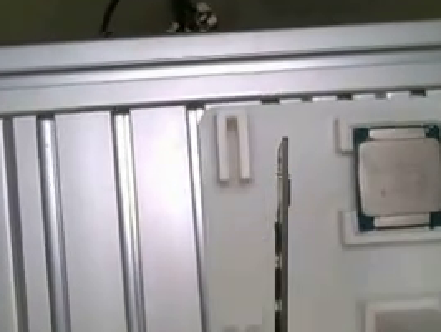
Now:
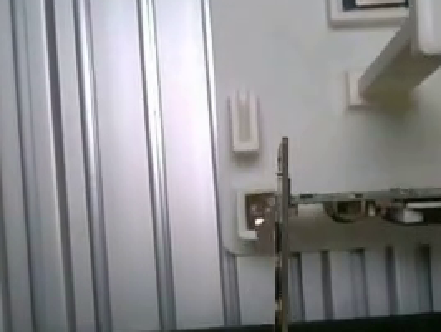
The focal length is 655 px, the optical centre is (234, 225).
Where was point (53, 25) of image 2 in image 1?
[20, 237]
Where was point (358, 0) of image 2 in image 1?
[377, 222]
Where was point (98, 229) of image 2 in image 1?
out of view
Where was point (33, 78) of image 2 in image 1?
out of view
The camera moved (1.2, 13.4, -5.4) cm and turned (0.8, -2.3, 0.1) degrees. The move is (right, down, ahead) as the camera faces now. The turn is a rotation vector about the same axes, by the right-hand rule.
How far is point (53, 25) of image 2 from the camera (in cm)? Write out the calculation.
In image 1: (20, 237)
Lens distortion: small
Corrected for the turn = (20, 237) rotated by (-0.8, 2.3, -0.1) degrees = (49, 246)
Parallax in y = 246 - 25 = 221 px
Pixels from centre = 246 - 225 = 21 px
Depth = (focal length * move down - pixels from centre * move ahead) / parallax = (655 * 13.4 - 21 * (-5.4)) / 221 = (8777 - (-113.4)) / 221 = 8890.4 / 221 = 40.2 cm
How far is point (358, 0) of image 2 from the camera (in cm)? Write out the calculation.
In image 1: (377, 222)
Lens distortion: small
Corrected for the turn = (377, 222) rotated by (-0.8, 2.3, -0.1) degrees = (405, 231)
Parallax in y = 231 - 0 = 231 px
Pixels from centre = 231 - 225 = 6 px
Depth = (focal length * move down - pixels from centre * move ahead) / parallax = (655 * 13.4 - 6 * (-5.4)) / 231 = (8777 - (-32.4)) / 231 = 8809.4 / 231 = 38.1 cm
